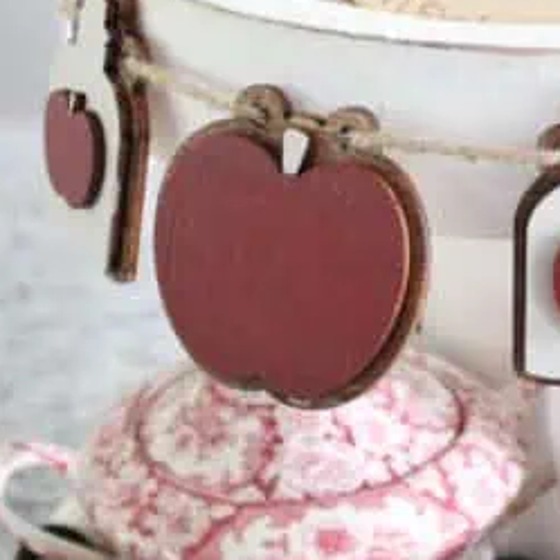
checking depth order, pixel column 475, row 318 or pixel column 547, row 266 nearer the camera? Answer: Pixel column 547, row 266.
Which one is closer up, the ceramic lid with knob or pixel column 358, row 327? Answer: Pixel column 358, row 327.
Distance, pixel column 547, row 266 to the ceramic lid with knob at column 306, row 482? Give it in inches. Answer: ~7.6 inches.
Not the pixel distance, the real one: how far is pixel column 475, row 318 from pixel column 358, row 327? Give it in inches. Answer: ~11.2 inches.
